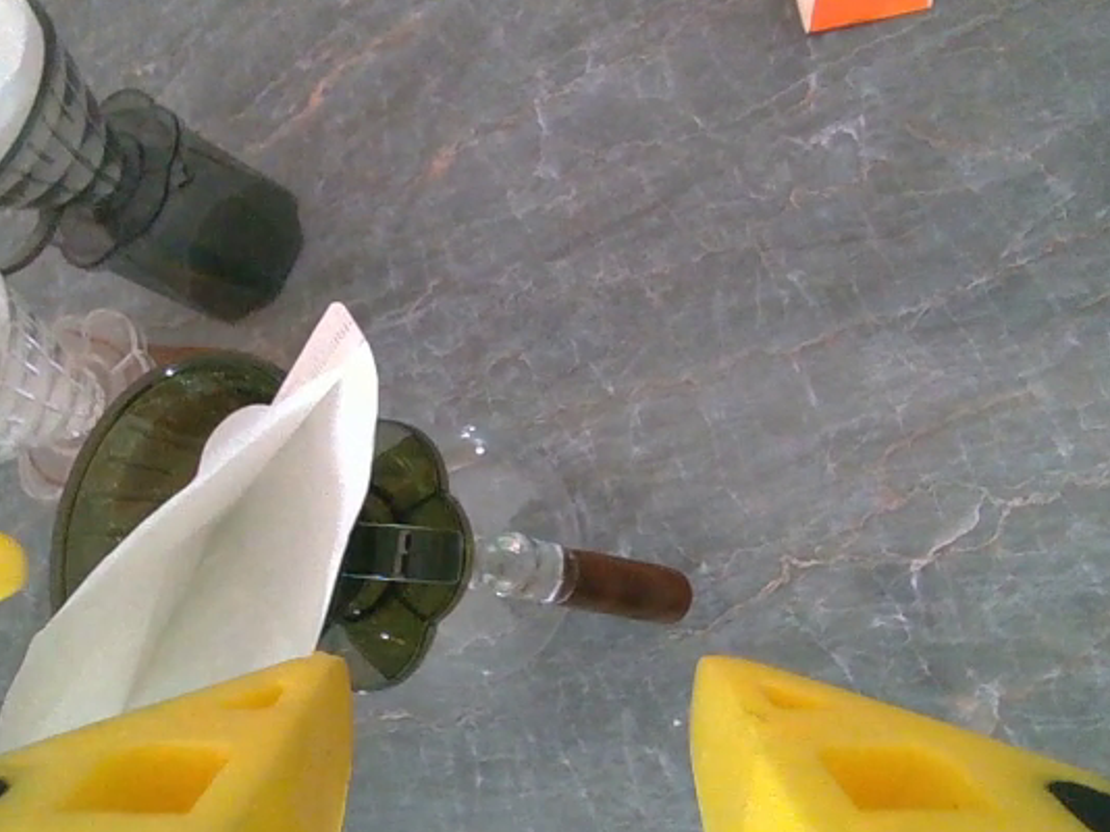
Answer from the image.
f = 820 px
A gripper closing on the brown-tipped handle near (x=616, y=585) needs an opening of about 2 centimeters.
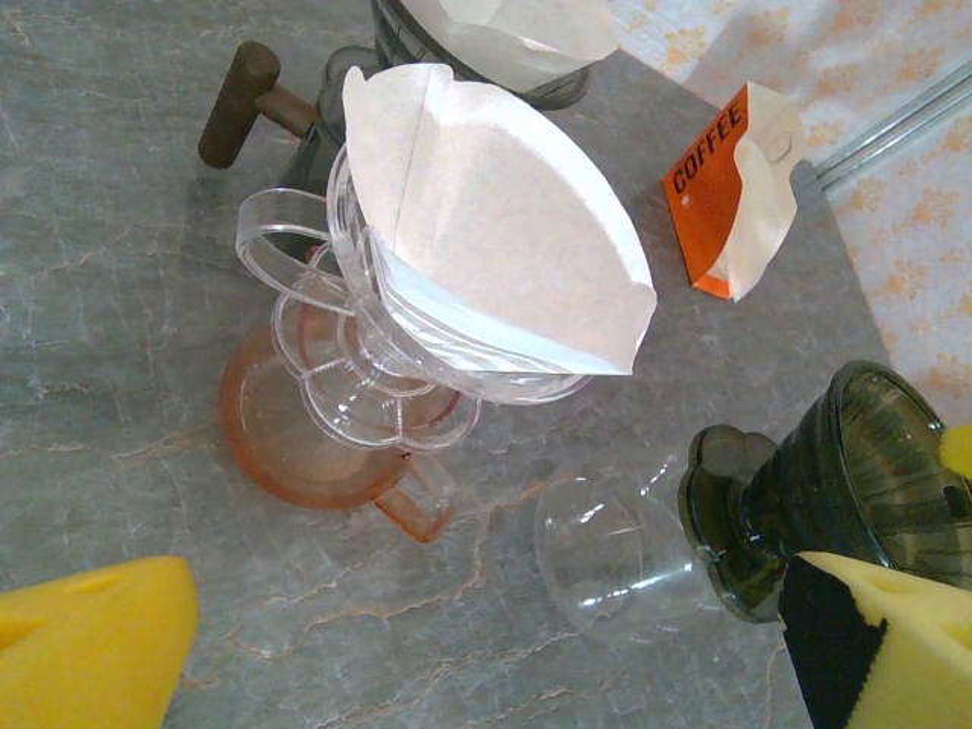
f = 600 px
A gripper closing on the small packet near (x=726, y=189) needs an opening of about 12 centimeters.
